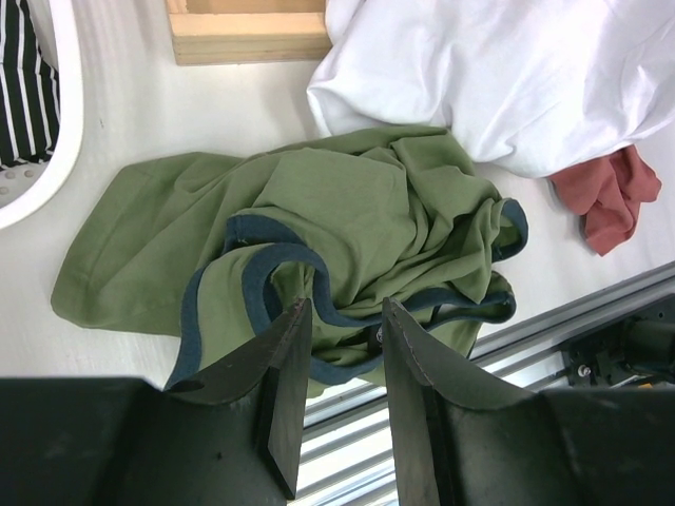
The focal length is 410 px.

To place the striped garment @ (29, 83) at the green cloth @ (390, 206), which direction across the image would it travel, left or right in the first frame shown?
Right.

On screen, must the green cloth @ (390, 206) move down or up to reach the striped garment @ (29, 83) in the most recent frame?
Up.

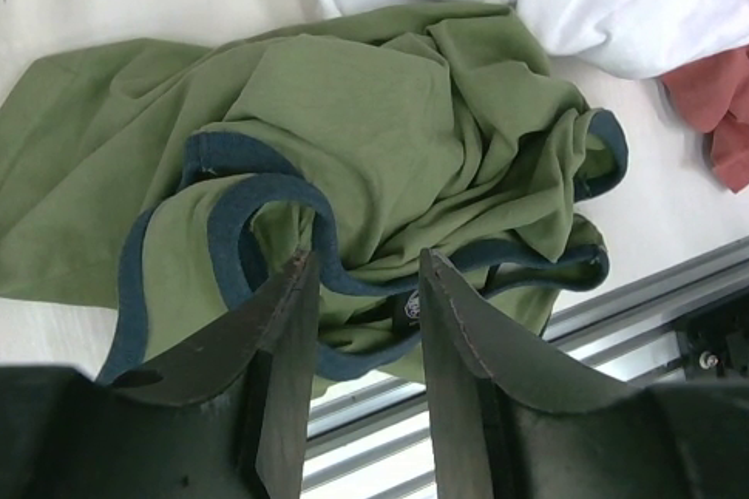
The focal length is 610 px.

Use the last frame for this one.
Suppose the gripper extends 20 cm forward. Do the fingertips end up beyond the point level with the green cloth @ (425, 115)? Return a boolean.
True

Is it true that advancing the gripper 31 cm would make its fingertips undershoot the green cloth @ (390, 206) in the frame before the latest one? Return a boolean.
False

